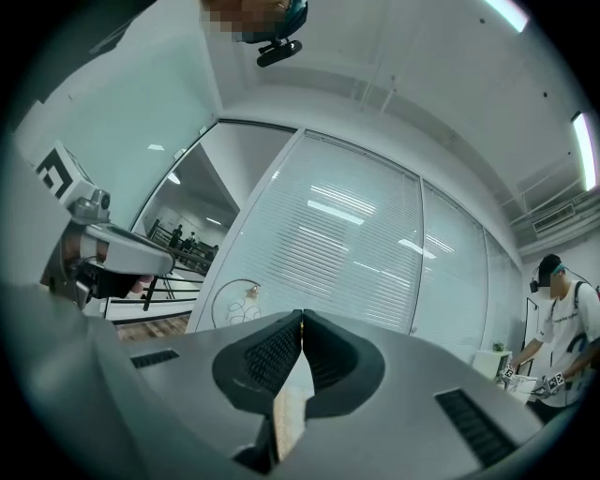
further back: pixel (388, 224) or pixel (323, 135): Pixel (323, 135).
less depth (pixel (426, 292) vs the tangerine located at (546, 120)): Not visible.
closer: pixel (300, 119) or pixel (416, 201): Pixel (416, 201).
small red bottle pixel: Not in frame.
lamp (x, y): (254, 290)
